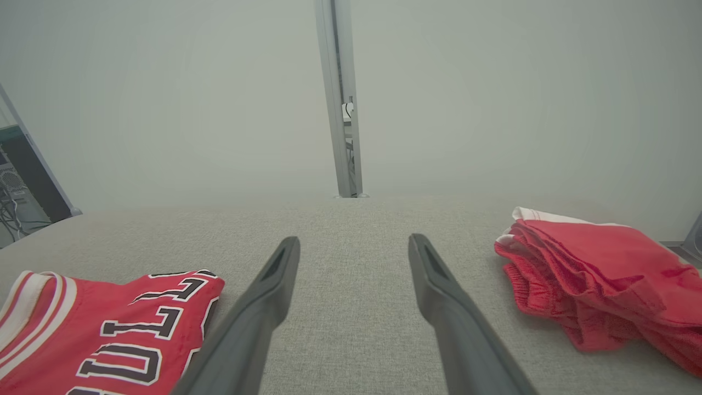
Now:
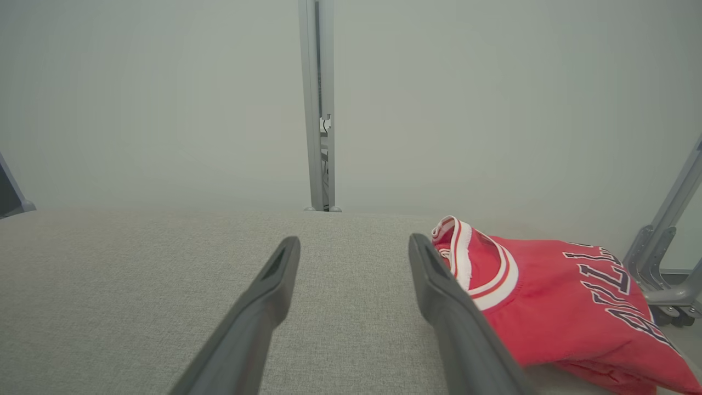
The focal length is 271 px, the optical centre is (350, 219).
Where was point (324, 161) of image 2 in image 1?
[350, 150]
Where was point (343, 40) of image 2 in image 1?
[361, 17]
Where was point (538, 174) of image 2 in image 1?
[587, 143]
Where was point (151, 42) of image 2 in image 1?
[172, 43]
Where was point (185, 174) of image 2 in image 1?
[214, 172]
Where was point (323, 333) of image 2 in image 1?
[358, 324]
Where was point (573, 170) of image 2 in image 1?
[628, 136]
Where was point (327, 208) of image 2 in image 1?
[354, 195]
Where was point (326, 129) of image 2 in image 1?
[349, 117]
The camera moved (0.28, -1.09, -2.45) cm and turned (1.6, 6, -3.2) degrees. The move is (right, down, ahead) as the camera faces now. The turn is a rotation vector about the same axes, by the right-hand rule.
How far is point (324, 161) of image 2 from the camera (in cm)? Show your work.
Same point in image 1: (350, 150)
Lens distortion: small
With the camera's turn undone = (350, 150) rotated by (-1.6, -6, 3.2) degrees = (325, 157)
Disparity in y = 157 - 161 = -4 px, too small to triangulate
Depth by eye ≈ 76.5 cm
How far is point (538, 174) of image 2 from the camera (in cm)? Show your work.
Same point in image 1: (587, 143)
Lens distortion: small
With the camera's turn undone = (587, 143) rotated by (-1.6, -6, 3.2) degrees = (543, 168)
Disparity in y = 168 - 174 = -6 px, too small to triangulate
Depth by eye ≈ 71.0 cm
